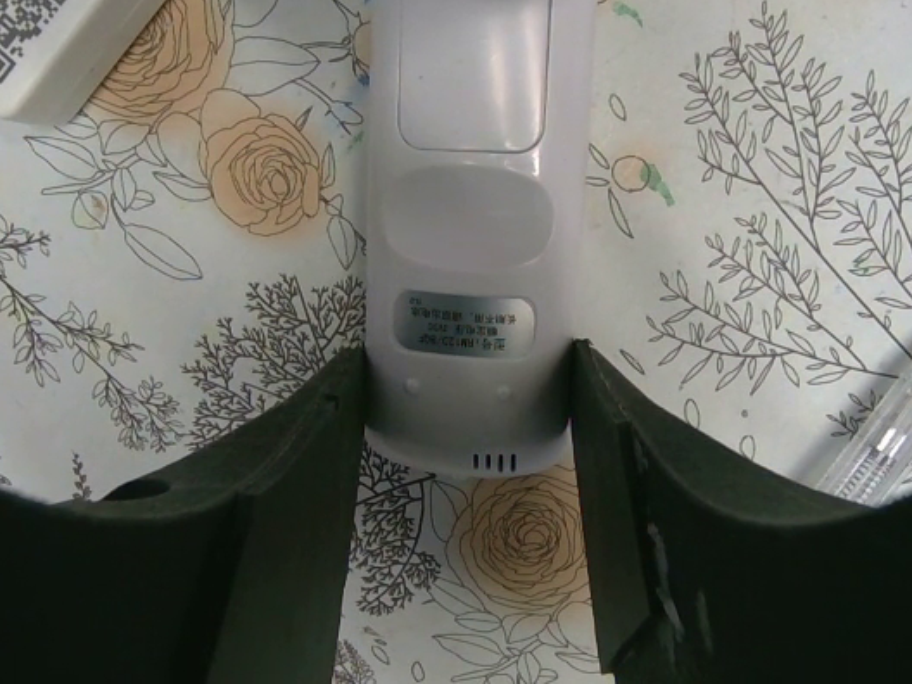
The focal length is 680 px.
Euclidean distance to the white remote control near <482, 9> from fingertips (centimeters) = 7.3
